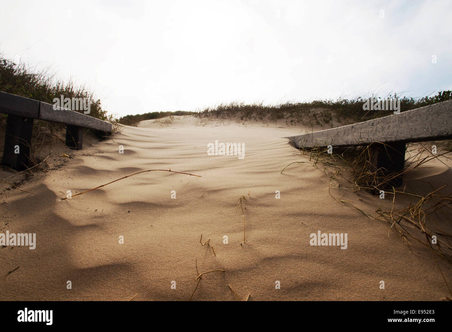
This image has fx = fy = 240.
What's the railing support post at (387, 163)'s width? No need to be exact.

Roughly 12 cm

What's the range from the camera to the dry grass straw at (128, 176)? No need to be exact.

Roughly 106 cm

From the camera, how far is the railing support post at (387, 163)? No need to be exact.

Roughly 90 cm

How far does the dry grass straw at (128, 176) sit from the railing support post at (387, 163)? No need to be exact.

Roughly 103 cm

